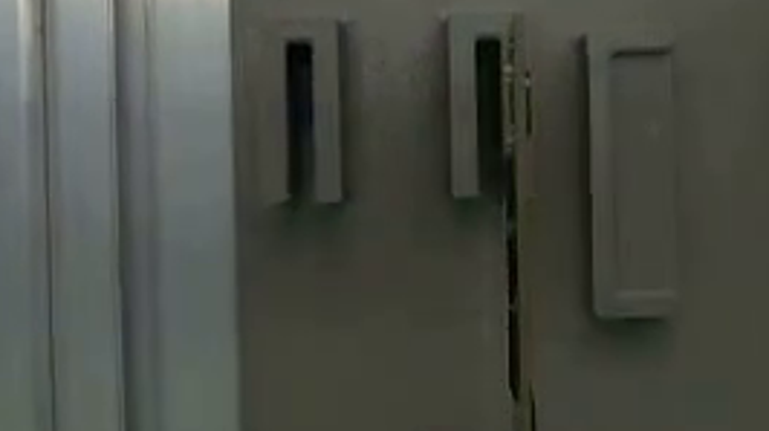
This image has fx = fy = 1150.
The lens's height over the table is 248 mm.
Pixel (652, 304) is 20 mm above the table.
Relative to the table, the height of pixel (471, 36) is 29 mm.
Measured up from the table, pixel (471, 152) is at 17 mm.
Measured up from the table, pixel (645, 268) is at 17 mm.
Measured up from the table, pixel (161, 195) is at 0 mm.
